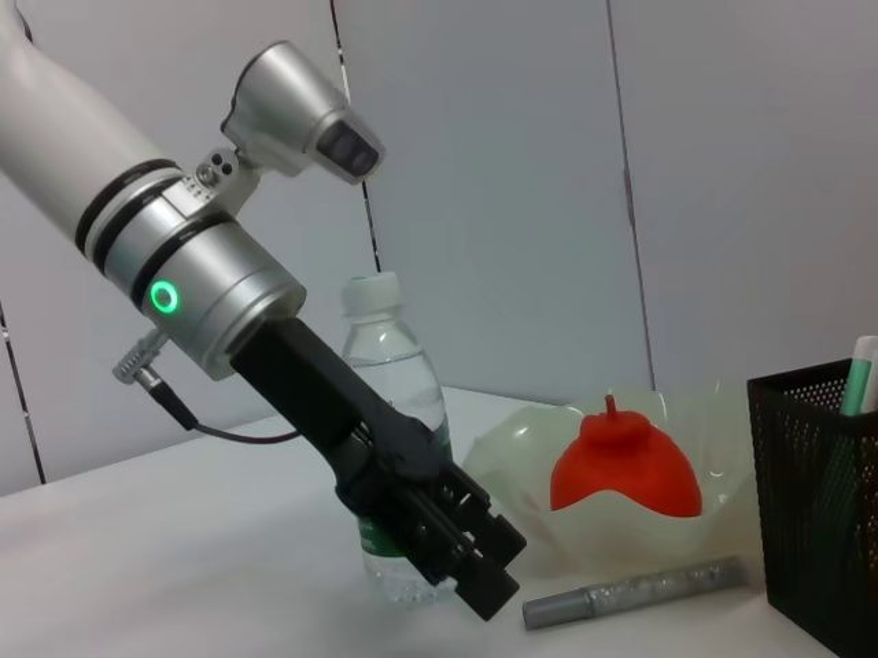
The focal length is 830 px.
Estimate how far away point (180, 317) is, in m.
0.346
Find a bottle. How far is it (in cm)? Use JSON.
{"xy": [413, 387], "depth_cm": 43.8}
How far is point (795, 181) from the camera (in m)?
0.552
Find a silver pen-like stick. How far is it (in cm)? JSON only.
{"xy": [638, 595], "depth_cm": 41.4}
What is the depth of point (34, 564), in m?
0.612
